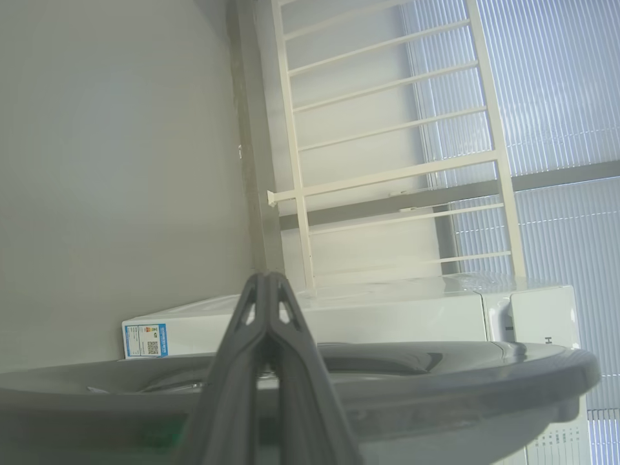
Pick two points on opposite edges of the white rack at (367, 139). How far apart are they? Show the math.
Actual size ≈ 69.0 cm
Edges: (288, 144), (502, 131)
Size in the image = √((502 − 288)² + (144 − 131)²) = 214 px
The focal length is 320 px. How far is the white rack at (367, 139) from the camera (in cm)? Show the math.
Depth = focal length × actual size / size in the image = 320 × 69.0 / 214 = 103.2 cm
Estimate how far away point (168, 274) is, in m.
0.77
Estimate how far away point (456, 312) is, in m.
0.41
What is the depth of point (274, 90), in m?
1.27
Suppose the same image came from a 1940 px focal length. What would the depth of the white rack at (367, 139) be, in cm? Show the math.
Depth = focal length × actual size / size in the image = 1940 × 69.0 / 214 = 625.5 cm
